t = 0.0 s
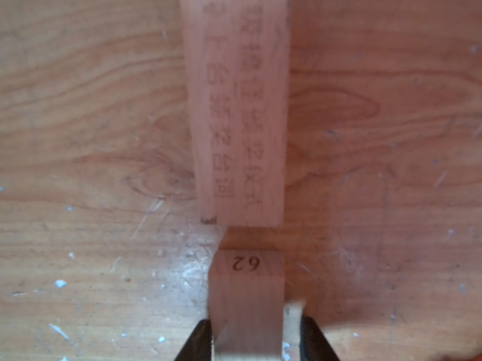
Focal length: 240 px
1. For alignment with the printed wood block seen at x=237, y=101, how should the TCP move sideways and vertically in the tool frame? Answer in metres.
0.006 metres to the left / 0.082 metres up
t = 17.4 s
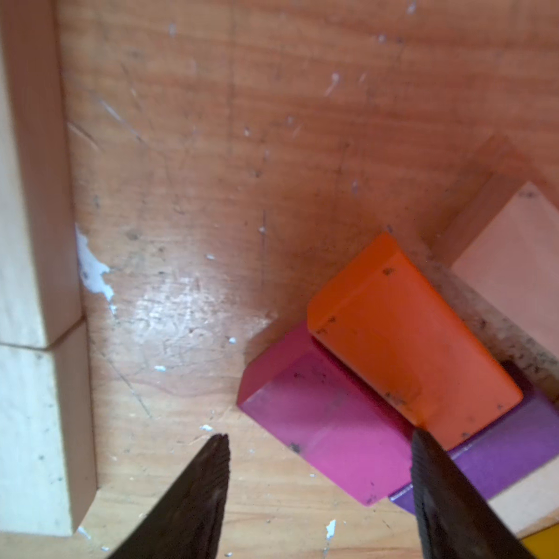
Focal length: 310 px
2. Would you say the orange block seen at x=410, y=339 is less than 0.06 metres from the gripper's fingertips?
Yes
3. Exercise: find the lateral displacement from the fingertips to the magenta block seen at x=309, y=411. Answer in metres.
0.004 metres to the left
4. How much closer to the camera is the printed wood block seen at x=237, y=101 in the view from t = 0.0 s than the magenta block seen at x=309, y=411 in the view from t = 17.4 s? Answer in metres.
0.030 metres
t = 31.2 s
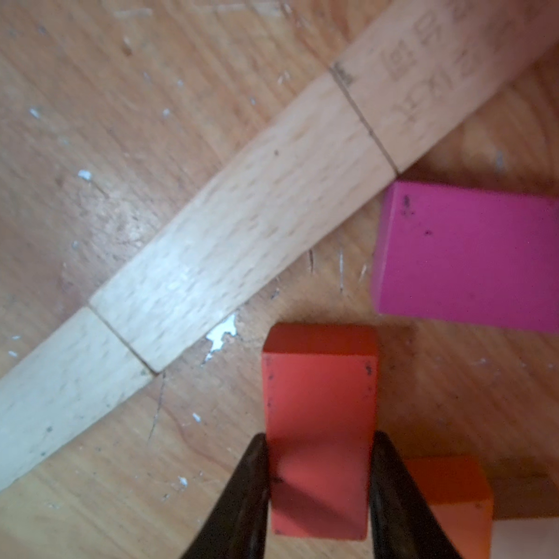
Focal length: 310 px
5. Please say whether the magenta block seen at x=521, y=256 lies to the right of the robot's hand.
Yes
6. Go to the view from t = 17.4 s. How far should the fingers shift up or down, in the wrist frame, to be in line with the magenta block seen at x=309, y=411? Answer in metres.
0.017 metres up
